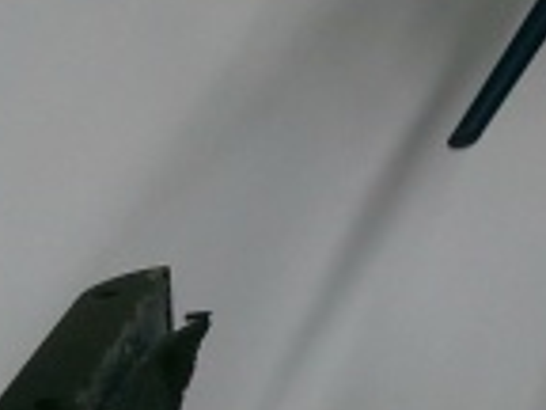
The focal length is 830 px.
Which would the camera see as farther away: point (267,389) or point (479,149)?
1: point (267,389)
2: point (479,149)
2: point (479,149)

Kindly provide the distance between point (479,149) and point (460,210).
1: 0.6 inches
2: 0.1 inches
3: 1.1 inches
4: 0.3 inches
3: 1.1 inches

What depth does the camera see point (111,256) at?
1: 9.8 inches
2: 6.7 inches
1: 9.8 inches

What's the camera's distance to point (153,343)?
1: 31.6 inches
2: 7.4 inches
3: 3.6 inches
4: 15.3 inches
3: 3.6 inches

